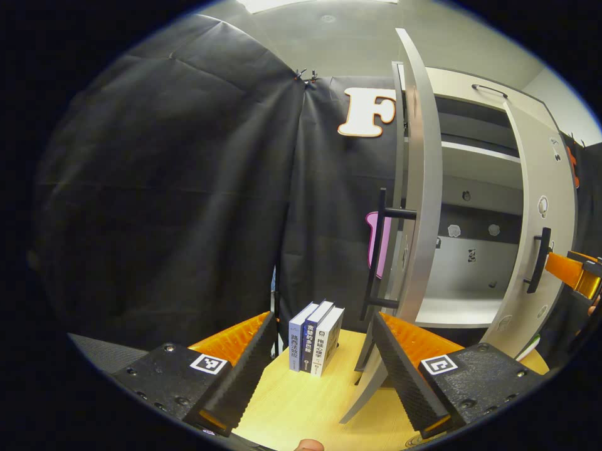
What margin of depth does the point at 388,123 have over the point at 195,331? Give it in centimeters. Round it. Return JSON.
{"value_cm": 18}

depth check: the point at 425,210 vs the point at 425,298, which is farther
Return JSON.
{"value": "point at 425,298"}

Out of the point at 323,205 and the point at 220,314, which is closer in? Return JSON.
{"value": "point at 220,314"}

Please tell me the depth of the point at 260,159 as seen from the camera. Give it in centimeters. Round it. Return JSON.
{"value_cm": 61}

